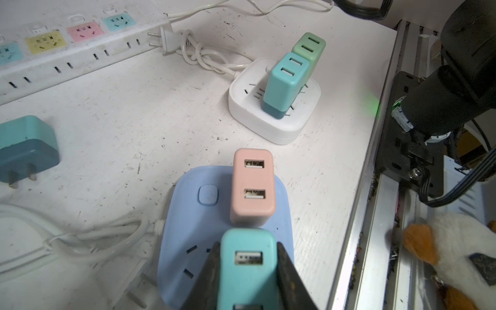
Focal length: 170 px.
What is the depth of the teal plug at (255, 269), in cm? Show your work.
Real size ≈ 2.4 cm
Opposite edges: (220, 269), (276, 269)
Size in pixels = 276 − 220 = 56 px
Depth = focal length × real size ÷ size in pixels = 170 × 2.4 ÷ 56 = 7.3 cm
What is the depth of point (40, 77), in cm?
20.0
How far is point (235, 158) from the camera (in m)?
0.117
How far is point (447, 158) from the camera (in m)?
0.224
